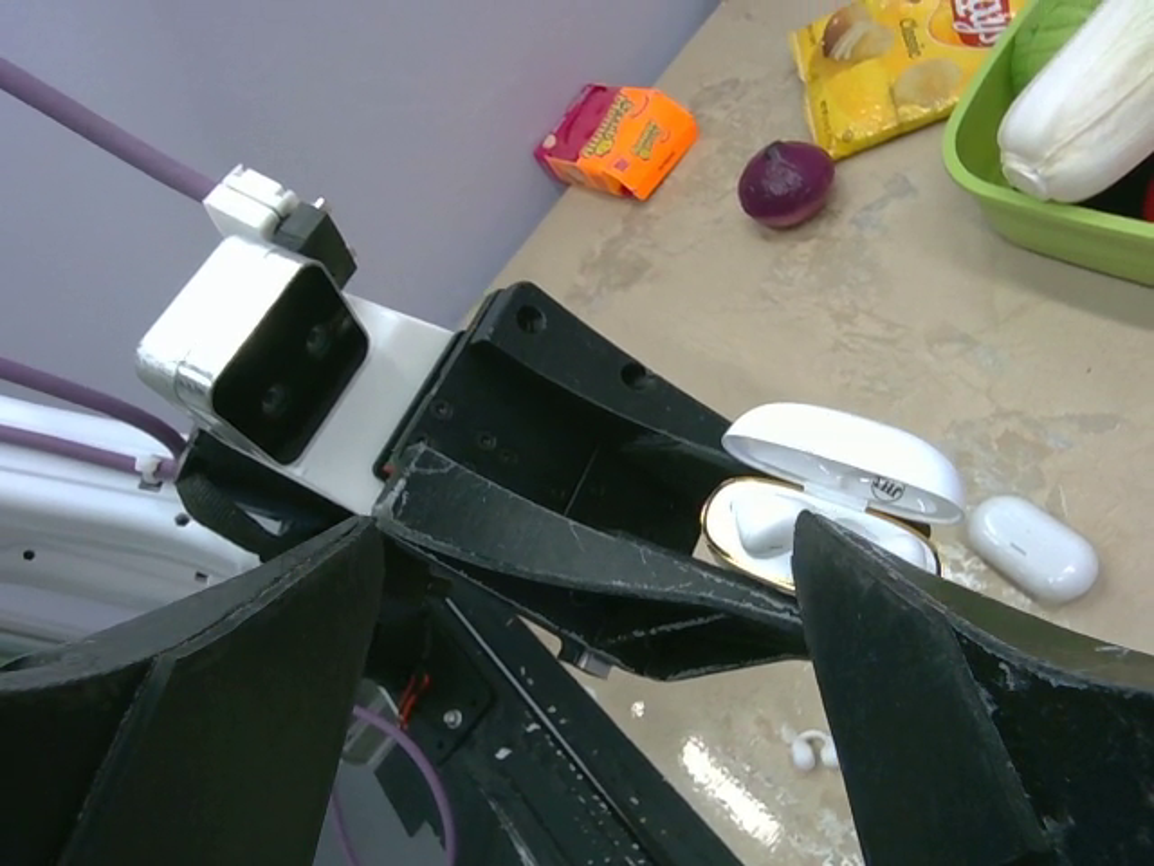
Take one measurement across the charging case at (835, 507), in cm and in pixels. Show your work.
Physical span ≈ 4.5 cm
Edge pixels: (732, 479), (930, 534)
Span in pixels = √((930 - 732)² + (534 - 479)²) = 205 px
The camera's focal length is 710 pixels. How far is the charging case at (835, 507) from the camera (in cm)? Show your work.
Depth = focal length · physical span / span in pixels = 710 · 4.5 / 205 = 15.6 cm
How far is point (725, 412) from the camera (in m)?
0.548
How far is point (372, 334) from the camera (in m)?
0.192
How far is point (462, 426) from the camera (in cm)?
18.8
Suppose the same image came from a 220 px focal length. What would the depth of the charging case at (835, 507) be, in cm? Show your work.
Depth = focal length · physical span / span in pixels = 220 · 4.5 / 205 = 4.8 cm
